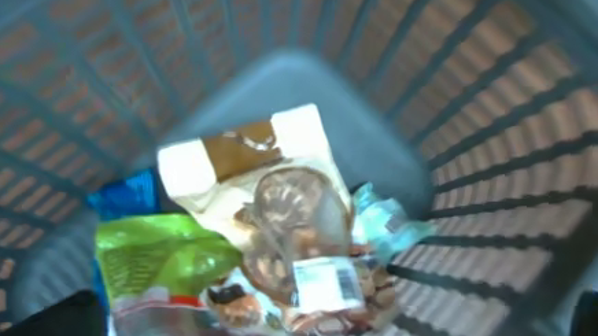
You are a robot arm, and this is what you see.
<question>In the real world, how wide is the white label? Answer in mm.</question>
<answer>48 millimeters.</answer>
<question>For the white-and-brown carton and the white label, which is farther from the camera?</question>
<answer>The white-and-brown carton.</answer>
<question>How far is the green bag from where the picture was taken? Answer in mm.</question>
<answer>356 millimeters.</answer>
